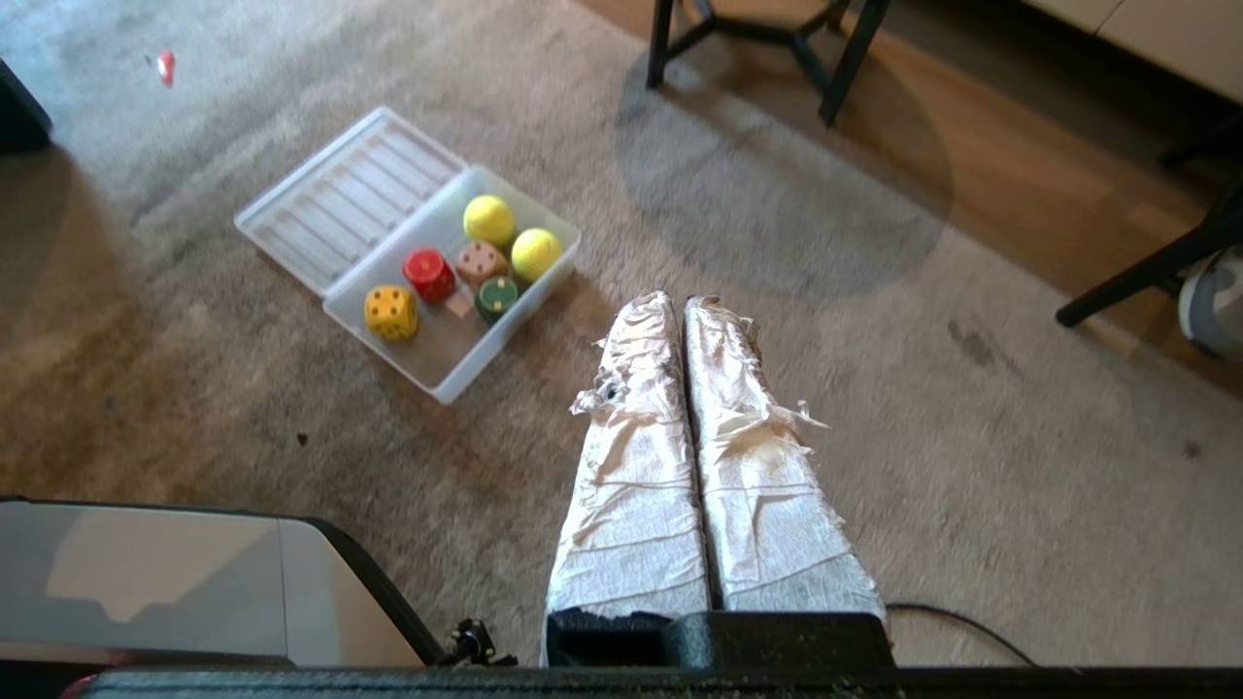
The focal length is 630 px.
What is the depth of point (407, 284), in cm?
82.2
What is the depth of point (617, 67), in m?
1.00
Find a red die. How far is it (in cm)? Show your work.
Location: (429, 275)
Edges: (413, 252), (446, 297)
Size in the image = √((446 - 413)² + (297 - 252)²) = 56 px
Real size ≈ 6.9 cm
Depth = focal length × real size / size in the image = 630 × 6.9 / 56 = 77.6 cm
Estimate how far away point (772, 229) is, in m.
0.89
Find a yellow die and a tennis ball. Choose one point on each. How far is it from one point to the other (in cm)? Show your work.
Yellow die: at (390, 312), depth ≈ 75.0 cm
Tennis ball: at (537, 246), depth ≈ 78.7 cm
Gap in the image plane ≈ 19.1 cm
Depth gap = 78.7 - 75.0 = 3.7 cm
Total distance = √(gap in the image plane² + depth gap²) = √(19.1² + 3.7²) = 19.5 cm
